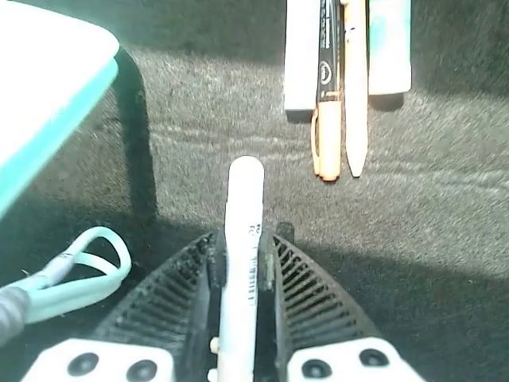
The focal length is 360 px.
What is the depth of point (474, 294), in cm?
21.8
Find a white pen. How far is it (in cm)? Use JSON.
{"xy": [240, 207], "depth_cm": 13.9}
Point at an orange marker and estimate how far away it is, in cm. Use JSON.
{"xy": [328, 104], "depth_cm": 20.3}
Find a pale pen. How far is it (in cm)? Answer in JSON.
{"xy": [355, 95], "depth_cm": 20.1}
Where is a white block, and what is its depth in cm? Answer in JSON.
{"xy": [301, 56], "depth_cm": 19.8}
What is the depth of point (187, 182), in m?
0.216
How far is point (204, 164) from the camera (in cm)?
21.4
